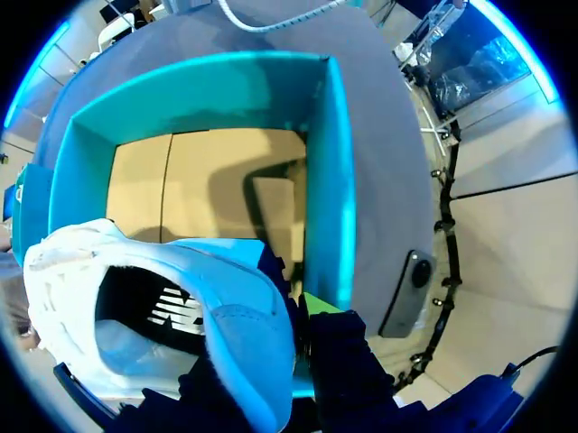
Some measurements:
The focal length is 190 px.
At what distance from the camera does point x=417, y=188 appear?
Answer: The camera is separated from point x=417, y=188 by 27.3 centimeters.
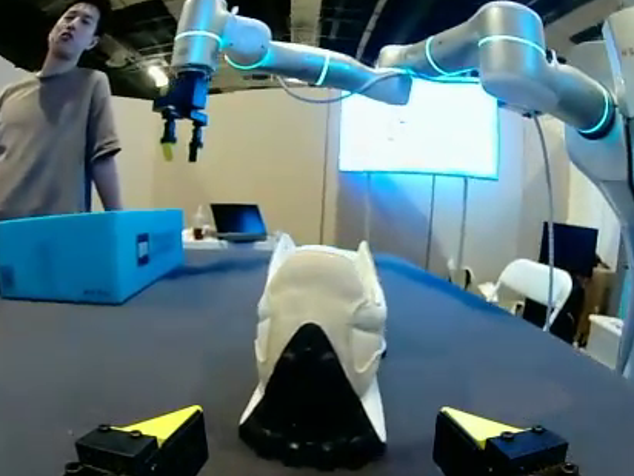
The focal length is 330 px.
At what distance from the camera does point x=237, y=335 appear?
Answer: The camera is separated from point x=237, y=335 by 35.1 centimeters.
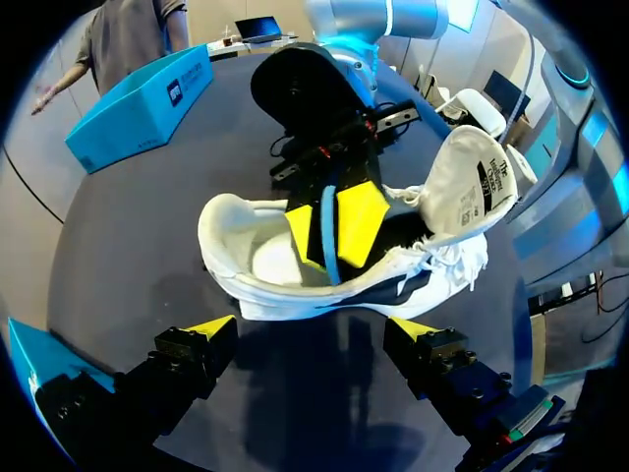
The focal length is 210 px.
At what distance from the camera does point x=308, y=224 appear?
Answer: The camera is separated from point x=308, y=224 by 12.2 centimeters.
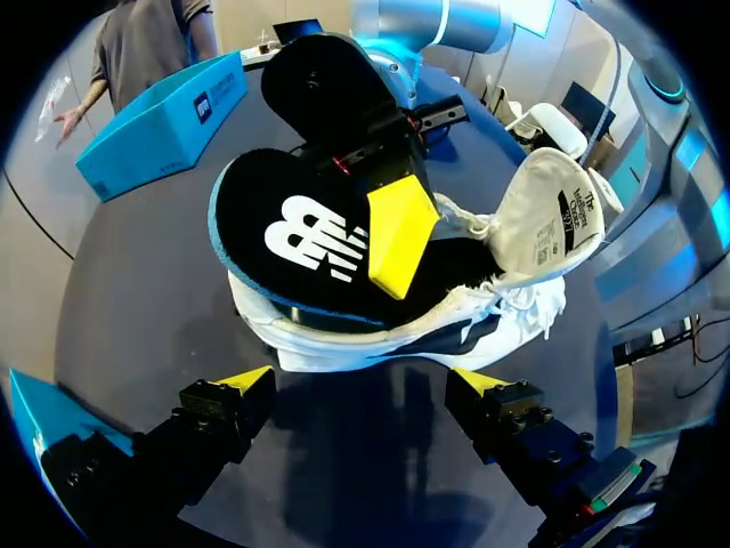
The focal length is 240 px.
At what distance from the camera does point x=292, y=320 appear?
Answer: The camera is separated from point x=292, y=320 by 11.7 centimeters.
